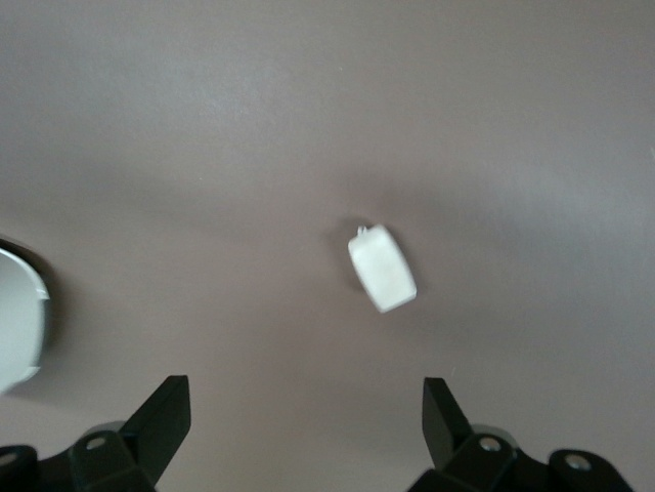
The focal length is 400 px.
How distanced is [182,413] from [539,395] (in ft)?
1.148

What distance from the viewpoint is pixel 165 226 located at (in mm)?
341

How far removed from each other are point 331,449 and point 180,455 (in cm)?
15.4

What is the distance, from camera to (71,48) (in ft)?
1.007

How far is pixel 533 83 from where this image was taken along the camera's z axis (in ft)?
1.003

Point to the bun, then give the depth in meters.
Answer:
[380, 269], 0.309 meters

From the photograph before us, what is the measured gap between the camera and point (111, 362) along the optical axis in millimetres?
375

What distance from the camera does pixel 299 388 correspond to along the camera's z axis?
0.378 meters

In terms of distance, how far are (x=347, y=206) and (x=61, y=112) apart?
0.802 feet

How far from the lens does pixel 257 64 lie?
30.7 centimetres

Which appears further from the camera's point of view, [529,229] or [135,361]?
[135,361]

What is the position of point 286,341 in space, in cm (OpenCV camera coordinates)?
(-4.1, 8.4, 36.6)

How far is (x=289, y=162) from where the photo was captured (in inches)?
12.80

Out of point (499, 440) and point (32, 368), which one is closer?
point (499, 440)

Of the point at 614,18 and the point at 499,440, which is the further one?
the point at 614,18

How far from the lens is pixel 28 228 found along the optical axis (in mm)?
344

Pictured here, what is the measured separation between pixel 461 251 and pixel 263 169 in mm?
181

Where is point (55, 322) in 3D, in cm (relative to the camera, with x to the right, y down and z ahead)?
(-25.6, 6.7, 36.6)
